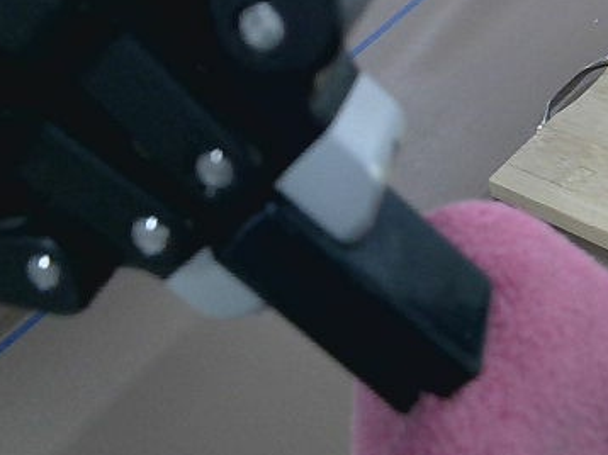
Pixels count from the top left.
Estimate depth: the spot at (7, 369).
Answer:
About 601 mm from the camera.
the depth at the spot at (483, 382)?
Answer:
That's 117 mm.
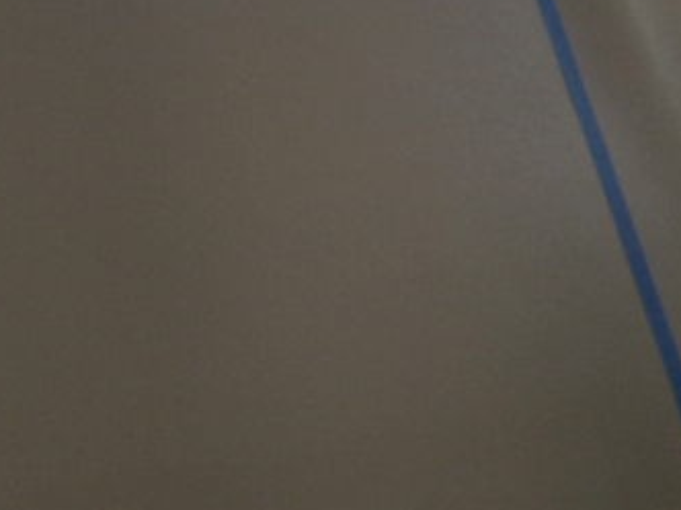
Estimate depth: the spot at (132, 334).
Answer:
About 468 mm from the camera.
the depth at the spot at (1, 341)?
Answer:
That's 457 mm.
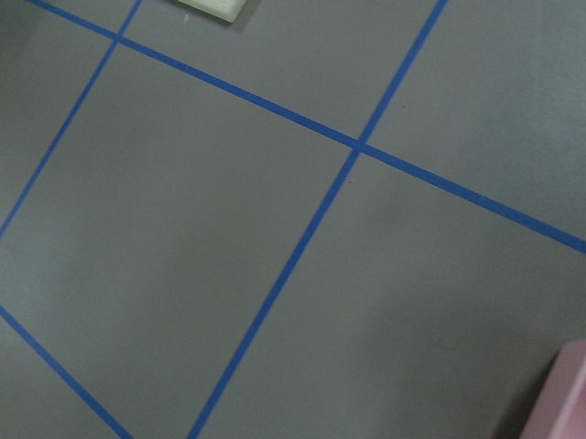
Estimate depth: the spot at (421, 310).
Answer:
About 390 mm from the camera.
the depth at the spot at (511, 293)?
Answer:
That's 369 mm.
